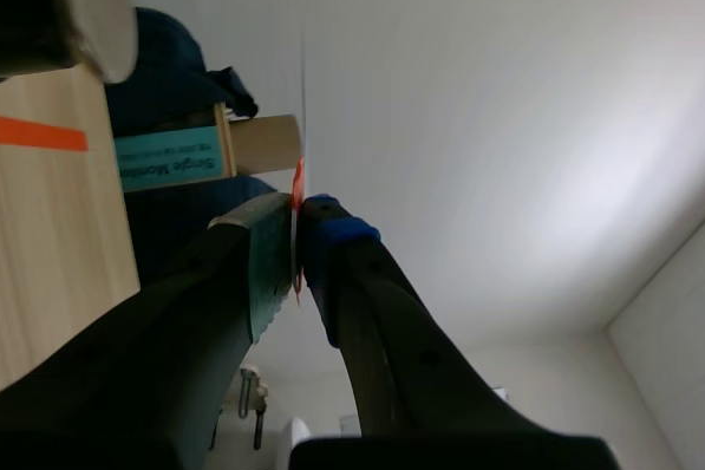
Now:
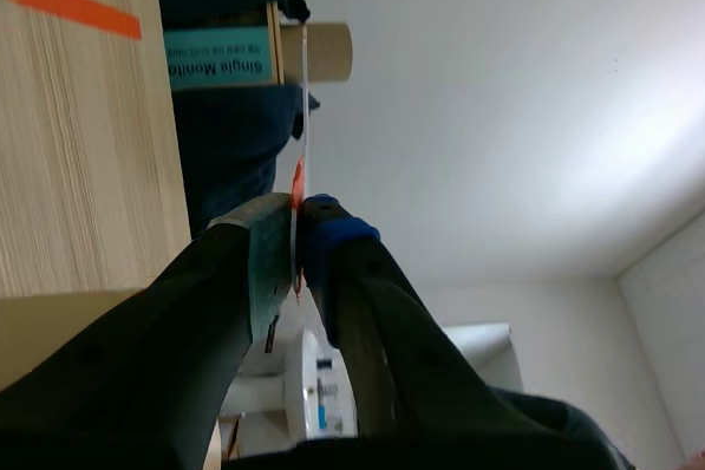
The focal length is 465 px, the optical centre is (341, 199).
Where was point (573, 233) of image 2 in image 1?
[553, 287]
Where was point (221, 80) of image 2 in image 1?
[174, 179]
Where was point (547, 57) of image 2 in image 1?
[497, 123]
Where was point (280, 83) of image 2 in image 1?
[232, 176]
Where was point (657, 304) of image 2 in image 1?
[648, 351]
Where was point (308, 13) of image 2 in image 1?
[256, 109]
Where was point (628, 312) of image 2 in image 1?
[622, 362]
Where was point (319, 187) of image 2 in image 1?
hidden
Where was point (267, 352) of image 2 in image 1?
[256, 448]
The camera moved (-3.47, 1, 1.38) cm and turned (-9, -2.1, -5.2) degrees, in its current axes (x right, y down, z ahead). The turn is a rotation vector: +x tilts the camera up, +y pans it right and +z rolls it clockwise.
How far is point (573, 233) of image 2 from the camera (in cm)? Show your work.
In image 1: (553, 287)
Lens distortion: small
Without the rotation = (553, 287) rotated by (9, 2.1, 5.2) degrees = (564, 233)
Disparity in x = 564 - 573 = -9 px, too small to triangulate
Depth by eye: about 199.9 cm
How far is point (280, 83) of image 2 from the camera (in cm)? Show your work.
In image 1: (232, 176)
Lens distortion: small
Without the rotation = (232, 176) rotated by (9, 2.1, 5.2) degrees = (254, 93)
Disparity in x = 254 - 280 = -26 px
Pixels from centre = 254 - 341 = -87 px
Depth = (focal length * move right - pixels from centre * move ahead) / disparity = (465 * (-3.47) - (-87) * 1.38) / (-26) = (-1613.55 - (-120.06)) / (-26) = -1493.49 / (-26) = 57.4 cm
